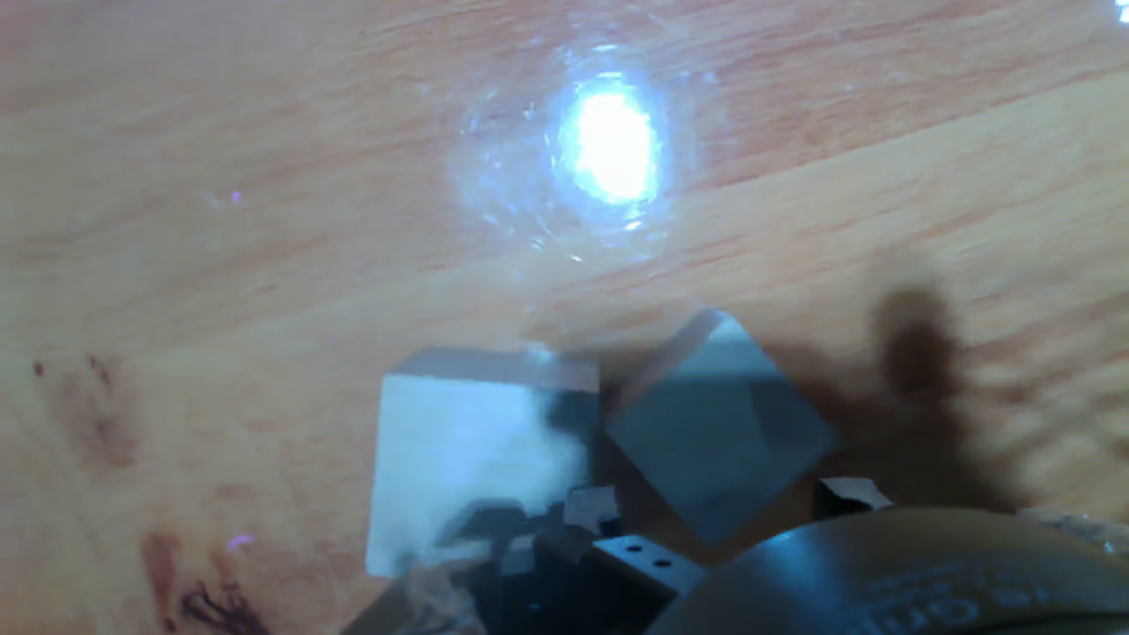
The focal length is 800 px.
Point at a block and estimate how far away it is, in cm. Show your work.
Position in the image: (487, 424)
Opposite edges: (377, 457), (587, 476)
Size in pixels = √((587 - 377)² + (476 - 457)²) = 211 px
Real size ≈ 6.4 cm
Distance = focal length · real size / size in pixels = 800 · 6.4 / 211 = 24.3 cm
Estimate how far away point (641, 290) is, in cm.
30.0
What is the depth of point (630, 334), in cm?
30.1
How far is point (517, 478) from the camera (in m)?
0.242
